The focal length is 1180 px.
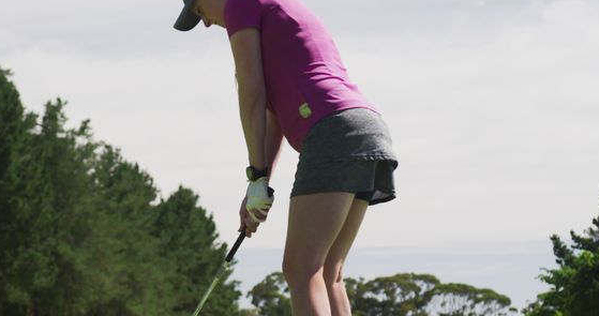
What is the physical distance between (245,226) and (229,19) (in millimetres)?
1082

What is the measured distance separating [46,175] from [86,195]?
4.58 metres

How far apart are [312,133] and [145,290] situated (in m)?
73.8

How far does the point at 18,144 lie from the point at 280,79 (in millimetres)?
64991

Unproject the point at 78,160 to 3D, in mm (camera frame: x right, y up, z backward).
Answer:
(-14342, -127, -76400)

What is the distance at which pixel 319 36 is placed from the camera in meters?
6.28

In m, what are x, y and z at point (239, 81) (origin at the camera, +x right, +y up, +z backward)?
(-0.31, 0.40, -6.20)

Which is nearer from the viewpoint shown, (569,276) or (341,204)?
(341,204)

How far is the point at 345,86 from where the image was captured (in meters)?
6.17

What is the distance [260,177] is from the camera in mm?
6175

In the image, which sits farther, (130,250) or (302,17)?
(130,250)

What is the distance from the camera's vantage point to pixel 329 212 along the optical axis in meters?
5.93

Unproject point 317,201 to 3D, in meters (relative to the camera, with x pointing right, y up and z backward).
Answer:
(0.09, -0.22, -5.93)

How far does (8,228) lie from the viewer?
6765cm

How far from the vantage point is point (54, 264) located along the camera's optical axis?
233 ft

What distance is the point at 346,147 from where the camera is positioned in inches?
234

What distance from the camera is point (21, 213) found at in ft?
222

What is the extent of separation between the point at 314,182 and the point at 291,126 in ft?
1.20

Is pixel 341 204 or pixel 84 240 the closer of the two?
pixel 341 204

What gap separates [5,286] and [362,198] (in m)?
64.7

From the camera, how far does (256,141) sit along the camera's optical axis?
610 centimetres
